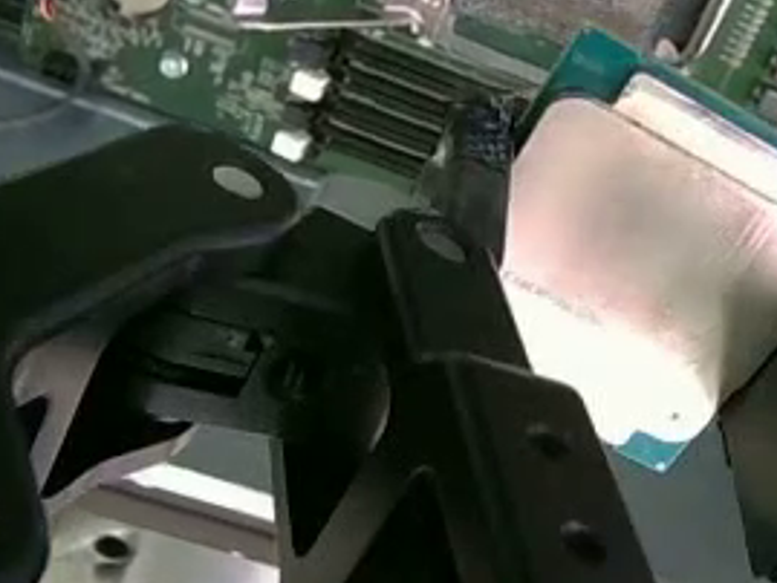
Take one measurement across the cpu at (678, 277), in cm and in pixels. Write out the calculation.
Actual size ≈ 4.3 cm
Endpoints: (514, 162), (776, 346)
Size in pixels = sqrt((776 - 514)^2 + (346 - 162)^2) = 320 px
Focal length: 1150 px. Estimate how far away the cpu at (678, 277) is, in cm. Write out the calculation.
Depth = focal length * actual size / size in pixels = 1150 * 4.3 / 320 = 15.5 cm
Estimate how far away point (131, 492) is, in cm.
23.2
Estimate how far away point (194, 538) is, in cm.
23.8
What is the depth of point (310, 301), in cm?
10.2
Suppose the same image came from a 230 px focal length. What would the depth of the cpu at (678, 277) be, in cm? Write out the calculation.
Depth = focal length * actual size / size in pixels = 230 * 4.3 / 320 = 3.1 cm
